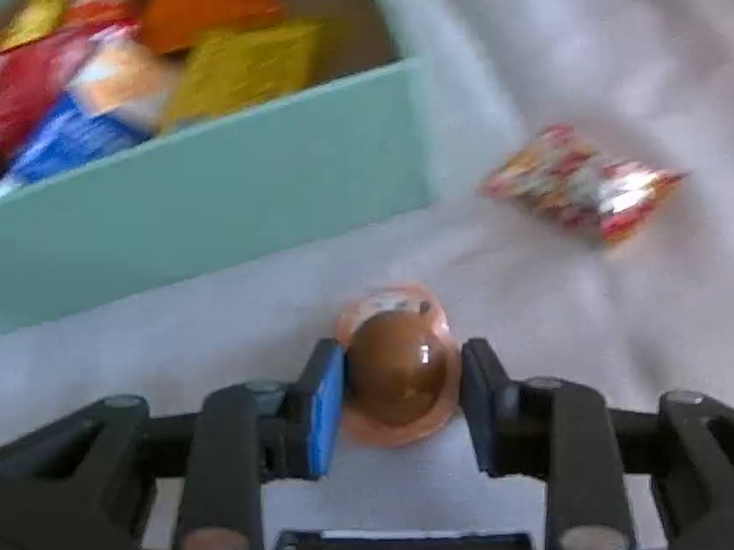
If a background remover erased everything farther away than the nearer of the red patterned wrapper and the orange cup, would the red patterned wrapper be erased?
Yes

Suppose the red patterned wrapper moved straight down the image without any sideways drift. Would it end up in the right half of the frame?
Yes

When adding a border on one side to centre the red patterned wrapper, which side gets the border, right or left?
Right

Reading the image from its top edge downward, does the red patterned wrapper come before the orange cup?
Yes

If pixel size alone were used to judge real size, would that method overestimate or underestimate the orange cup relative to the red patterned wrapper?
Overestimate

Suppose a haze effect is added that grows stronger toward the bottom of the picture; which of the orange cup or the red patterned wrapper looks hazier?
The orange cup

